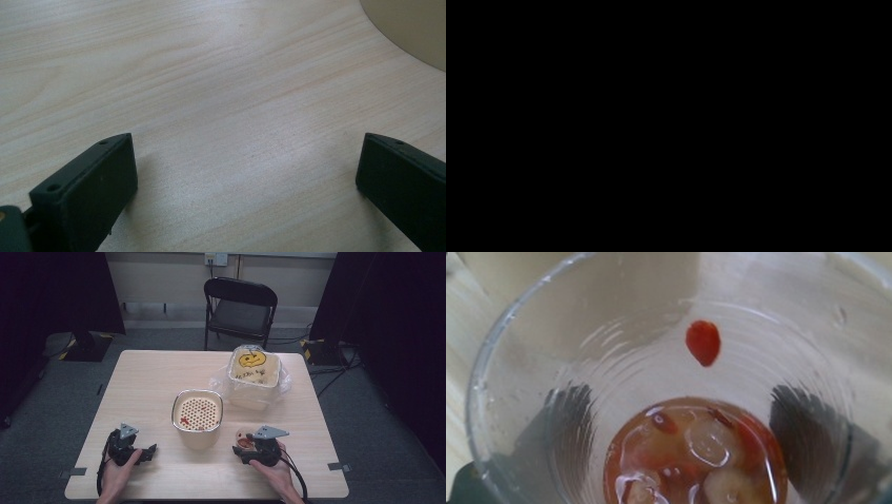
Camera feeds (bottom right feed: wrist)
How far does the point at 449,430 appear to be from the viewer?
15.9cm

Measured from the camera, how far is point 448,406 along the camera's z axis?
17.0cm

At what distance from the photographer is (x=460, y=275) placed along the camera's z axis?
0.252 metres

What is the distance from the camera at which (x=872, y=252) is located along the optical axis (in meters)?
0.199

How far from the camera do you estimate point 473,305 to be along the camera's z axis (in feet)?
0.740

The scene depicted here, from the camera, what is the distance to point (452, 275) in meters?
0.253
